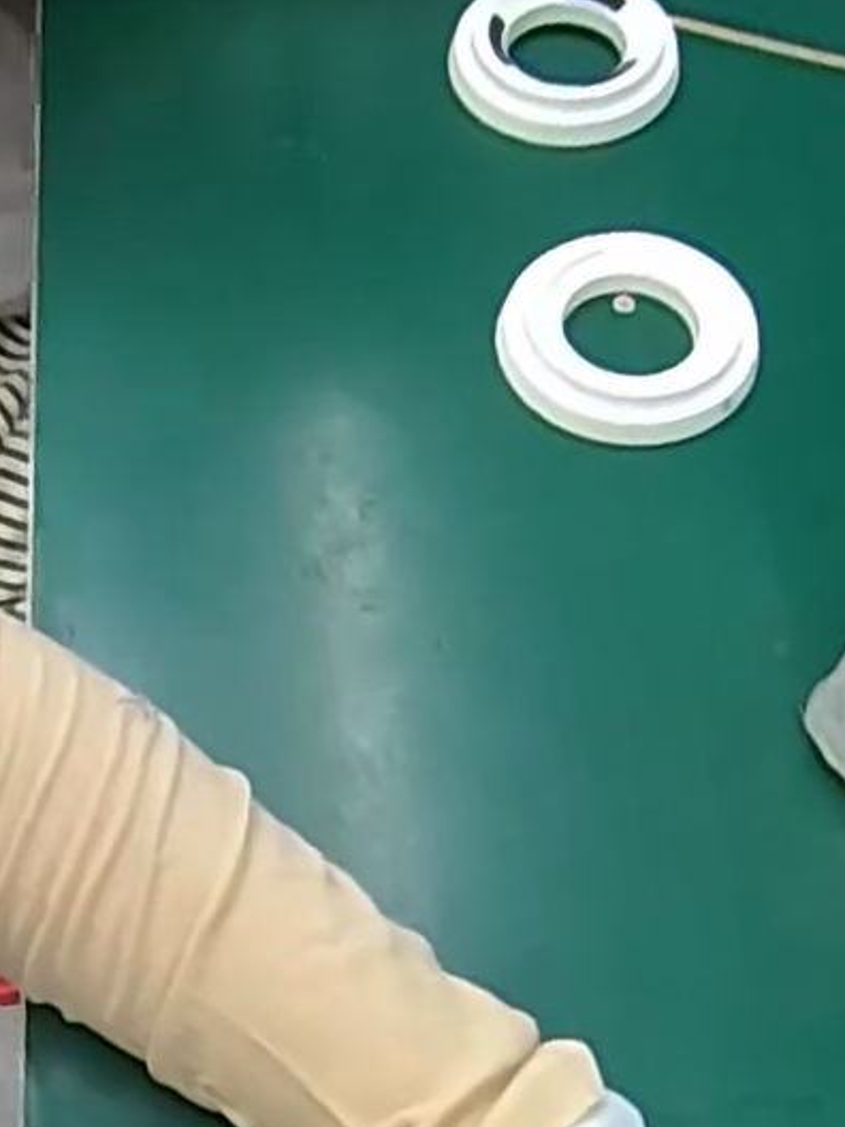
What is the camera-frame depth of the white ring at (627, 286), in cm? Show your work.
Opposite edges: (493, 340), (759, 340)
True size across the line of sight ~ 7.5 cm
Size in pixels = 759 - 493 = 266 px
Focal length ~ 1350 px
Distance = focal length * true size / size in pixels = 1350 * 7.5 / 266 = 38.1 cm
